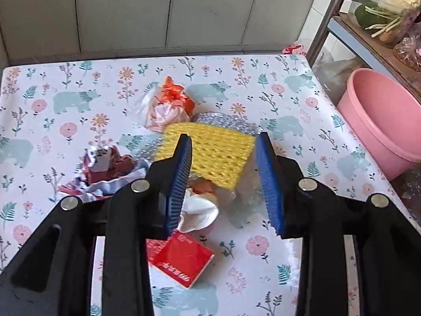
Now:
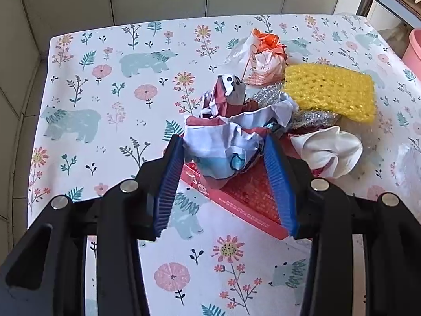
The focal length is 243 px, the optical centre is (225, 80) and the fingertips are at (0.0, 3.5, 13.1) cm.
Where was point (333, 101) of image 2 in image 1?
[196, 166]
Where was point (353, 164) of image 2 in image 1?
[210, 221]
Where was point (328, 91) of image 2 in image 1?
[196, 155]
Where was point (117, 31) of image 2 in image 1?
[55, 68]
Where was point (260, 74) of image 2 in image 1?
[158, 124]
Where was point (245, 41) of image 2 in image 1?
[152, 91]
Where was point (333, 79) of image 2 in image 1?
[207, 142]
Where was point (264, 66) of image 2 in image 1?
[162, 118]
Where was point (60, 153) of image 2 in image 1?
[2, 174]
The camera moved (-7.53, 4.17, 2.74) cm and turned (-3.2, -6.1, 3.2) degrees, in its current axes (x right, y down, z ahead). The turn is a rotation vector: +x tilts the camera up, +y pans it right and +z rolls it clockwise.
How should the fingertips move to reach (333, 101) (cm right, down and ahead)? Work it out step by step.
Same point in image 1: (196, 166)
Lens distortion: too large to triangulate
Estimated depth: about 15.8 cm
Right of the camera: about 7.6 cm
Down from the camera: about 1.5 cm
From the fingertips = (right, down, depth) - fingertips = (7.6, 1.5, 15.8) - (0.0, 3.5, 13.1) = (7.6, -2.0, 2.7) cm
Between the fingers? no
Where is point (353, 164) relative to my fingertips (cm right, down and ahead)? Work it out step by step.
Same point in image 1: (210, 221)
Lens distortion: too large to triangulate
Estimated depth: about 14.1 cm
Right of the camera: about 8.7 cm
Down from the camera: about 5.7 cm
From the fingertips = (right, down, depth) - fingertips = (8.7, 5.7, 14.1) - (0.0, 3.5, 13.1) = (8.7, 2.2, 1.0) cm
Between the fingers? no
